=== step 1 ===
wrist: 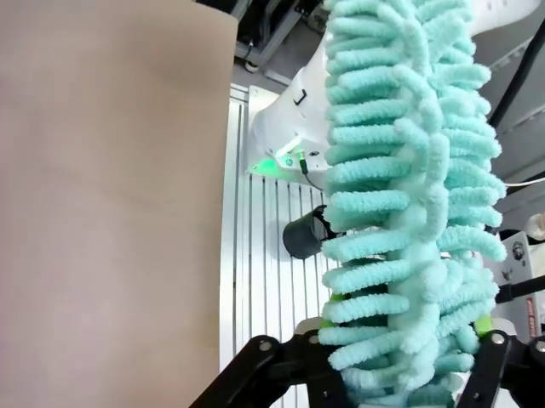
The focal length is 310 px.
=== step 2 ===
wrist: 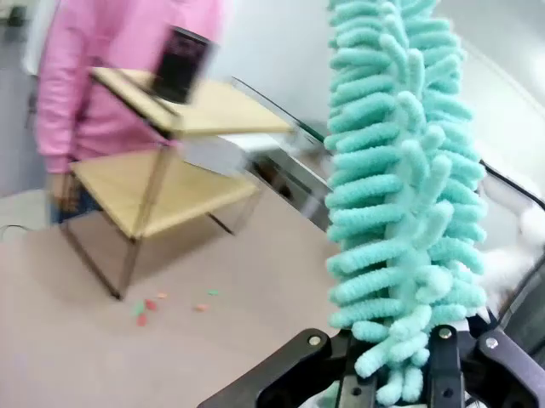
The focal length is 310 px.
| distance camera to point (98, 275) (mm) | 586 |
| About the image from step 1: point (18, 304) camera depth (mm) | 158 |
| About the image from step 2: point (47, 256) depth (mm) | 515 |
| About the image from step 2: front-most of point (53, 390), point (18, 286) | point (53, 390) |
